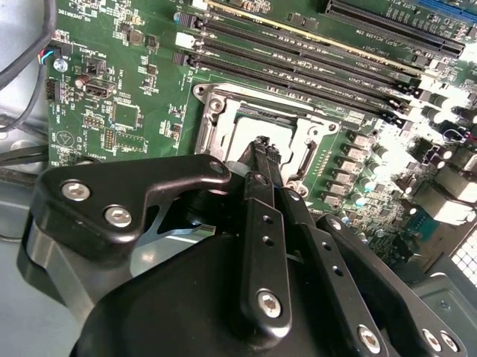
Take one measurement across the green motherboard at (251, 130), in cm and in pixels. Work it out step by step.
True span ≈ 29.7 cm
Endpoints: (50, 130), (471, 130)
Span in pixels = 471 − 50 = 421 px
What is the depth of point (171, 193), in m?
0.096
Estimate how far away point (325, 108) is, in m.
0.200
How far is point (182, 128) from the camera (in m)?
0.205
